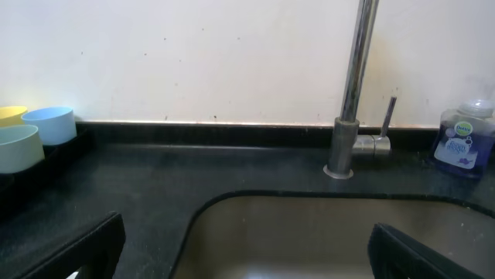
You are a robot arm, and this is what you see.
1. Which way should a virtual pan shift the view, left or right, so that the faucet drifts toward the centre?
Right.
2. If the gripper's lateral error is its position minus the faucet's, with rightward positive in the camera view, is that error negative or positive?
Negative.
